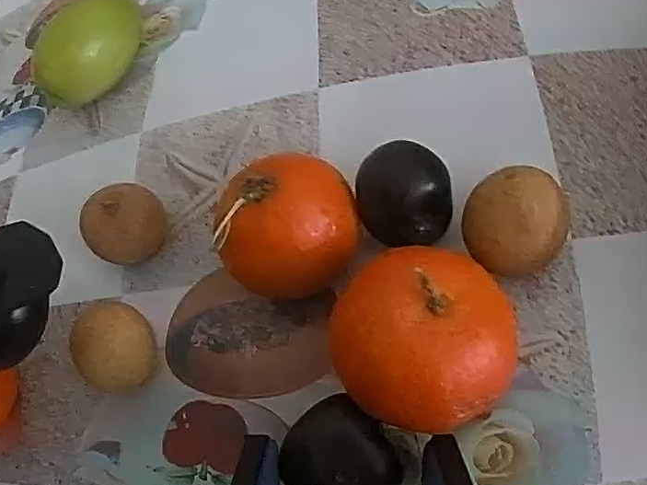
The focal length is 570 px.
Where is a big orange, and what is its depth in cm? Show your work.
Position in the image: (421, 324)
Edges: (329, 340), (516, 340)
Size in the image = 516 - 329 = 187 px
Physical size ≈ 3.8 cm
Distance from the camera = focal length · physical size / size in the image = 570 · 3.8 / 187 = 11.6 cm
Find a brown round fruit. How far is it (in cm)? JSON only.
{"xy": [518, 216], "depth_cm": 11.7}
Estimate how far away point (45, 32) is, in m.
0.173
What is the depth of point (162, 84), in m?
0.190
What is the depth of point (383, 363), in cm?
10.8
